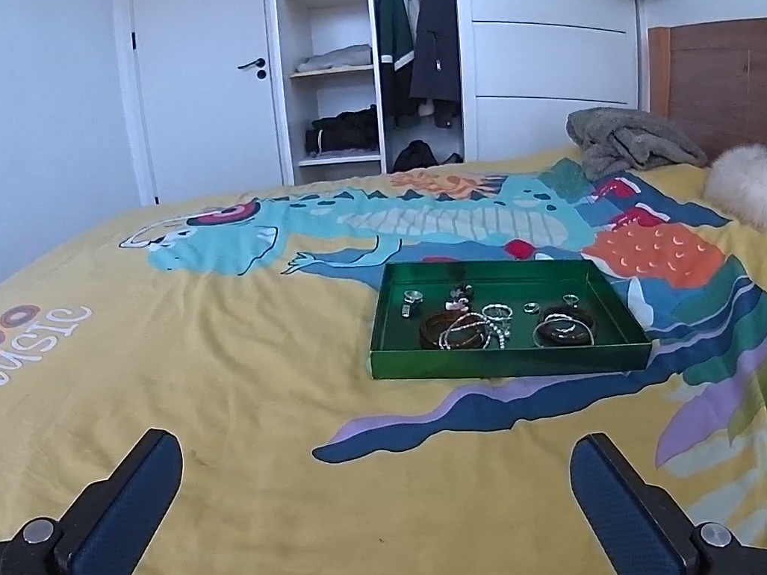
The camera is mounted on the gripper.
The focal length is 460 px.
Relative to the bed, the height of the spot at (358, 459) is 0 cm.
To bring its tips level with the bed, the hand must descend 20 cm.
